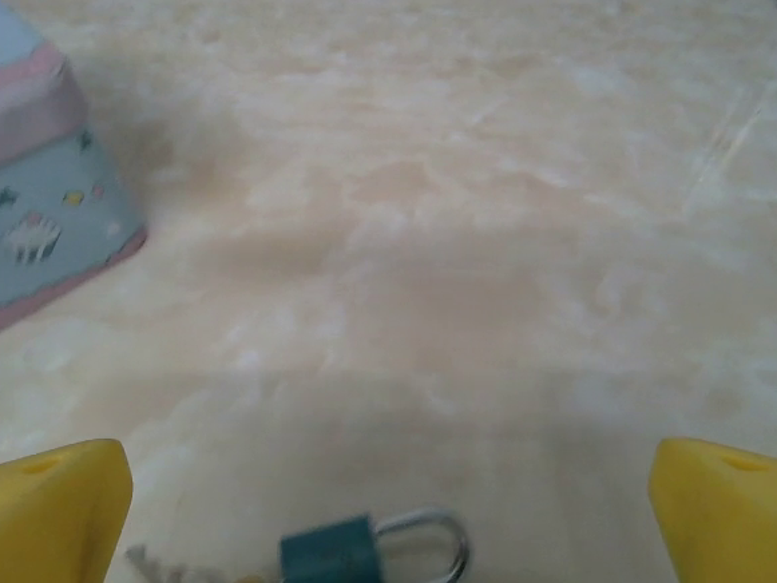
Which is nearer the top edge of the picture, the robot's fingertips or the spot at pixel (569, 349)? the spot at pixel (569, 349)
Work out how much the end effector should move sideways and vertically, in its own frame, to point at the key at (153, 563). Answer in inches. 2.5 in left and 2.4 in down
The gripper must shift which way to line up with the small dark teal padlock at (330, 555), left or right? left
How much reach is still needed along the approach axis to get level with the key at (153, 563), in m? around 0.023 m
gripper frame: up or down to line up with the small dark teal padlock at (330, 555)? down
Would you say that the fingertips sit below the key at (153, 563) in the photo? no
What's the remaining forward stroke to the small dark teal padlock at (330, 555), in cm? around 1.8 cm
